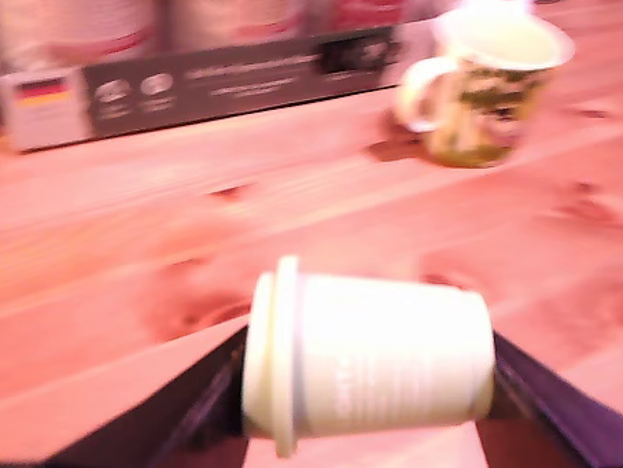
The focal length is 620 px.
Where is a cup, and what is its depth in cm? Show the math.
Pixel: (350, 356)
Edge pixels: (246, 355), (492, 368)
Span in pixels = sqrt((492 - 246)^2 + (368 - 355)^2) = 246 px
Physical span: about 4.2 cm
Distance = focal length * physical span / span in pixels = 620 * 4.2 / 246 = 10.6 cm
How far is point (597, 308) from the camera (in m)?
0.353
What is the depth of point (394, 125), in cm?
47.5
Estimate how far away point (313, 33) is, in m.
0.451
